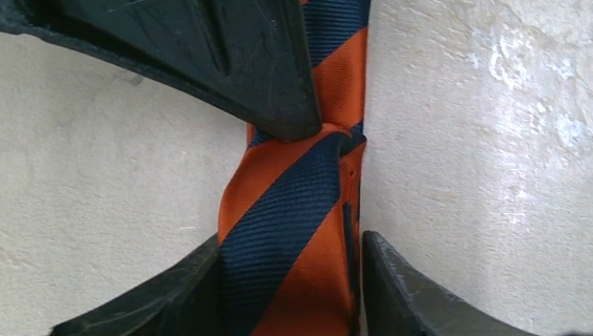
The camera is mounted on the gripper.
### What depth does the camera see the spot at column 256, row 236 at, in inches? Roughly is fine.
About 5 in.

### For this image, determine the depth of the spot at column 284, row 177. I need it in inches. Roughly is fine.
About 5 in.

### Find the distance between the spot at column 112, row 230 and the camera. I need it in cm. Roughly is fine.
About 17 cm.

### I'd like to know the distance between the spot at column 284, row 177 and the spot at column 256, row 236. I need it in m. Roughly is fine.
About 0.02 m.

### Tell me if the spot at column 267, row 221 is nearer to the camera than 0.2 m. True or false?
True.

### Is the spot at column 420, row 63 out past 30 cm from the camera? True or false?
False.

